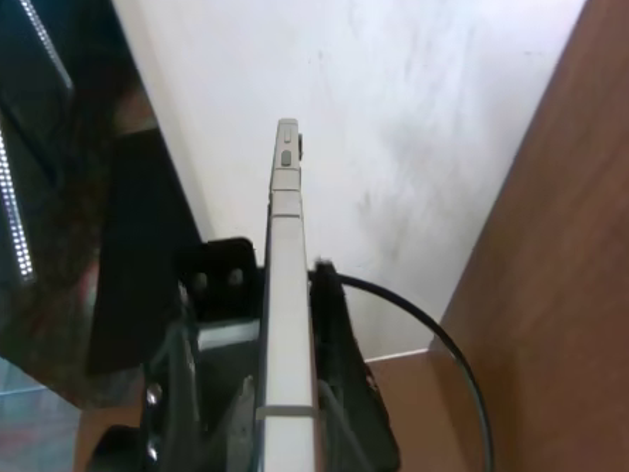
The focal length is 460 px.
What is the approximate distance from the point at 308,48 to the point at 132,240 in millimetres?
320

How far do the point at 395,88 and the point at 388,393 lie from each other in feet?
2.319

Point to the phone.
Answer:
(286, 248)

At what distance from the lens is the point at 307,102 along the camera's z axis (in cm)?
43.7

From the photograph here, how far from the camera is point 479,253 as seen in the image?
678 mm

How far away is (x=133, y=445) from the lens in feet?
0.809

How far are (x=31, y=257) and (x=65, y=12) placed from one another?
33.9cm

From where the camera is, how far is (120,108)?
15.93 inches

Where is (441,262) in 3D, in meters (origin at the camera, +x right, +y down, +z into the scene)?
(0.195, 0.040, 0.715)

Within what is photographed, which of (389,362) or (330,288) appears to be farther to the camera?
(389,362)

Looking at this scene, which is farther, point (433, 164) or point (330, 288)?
point (433, 164)

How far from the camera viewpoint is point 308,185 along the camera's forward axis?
530 mm

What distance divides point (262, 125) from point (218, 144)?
4.9 cm

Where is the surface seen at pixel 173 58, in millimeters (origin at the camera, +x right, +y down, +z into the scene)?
(-118, -147, 374)

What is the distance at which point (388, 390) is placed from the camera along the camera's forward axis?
0.966 m

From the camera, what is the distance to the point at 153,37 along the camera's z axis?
35.7cm

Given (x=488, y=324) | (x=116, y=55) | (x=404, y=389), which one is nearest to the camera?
(x=116, y=55)

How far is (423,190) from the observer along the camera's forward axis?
0.571m
